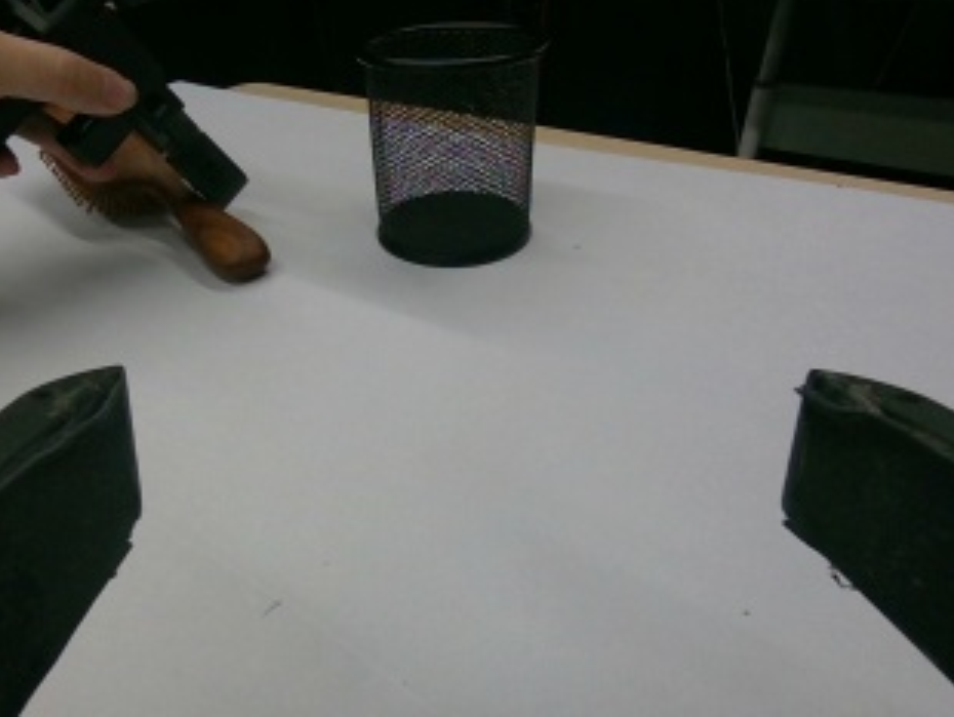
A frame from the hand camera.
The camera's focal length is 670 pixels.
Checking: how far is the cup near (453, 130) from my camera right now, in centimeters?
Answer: 29.5 cm
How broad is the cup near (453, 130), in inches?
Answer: 3.0 in
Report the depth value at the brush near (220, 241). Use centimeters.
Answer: 33.3 cm
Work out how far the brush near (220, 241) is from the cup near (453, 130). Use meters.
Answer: 0.127 m
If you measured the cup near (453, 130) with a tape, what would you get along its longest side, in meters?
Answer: 0.125 m
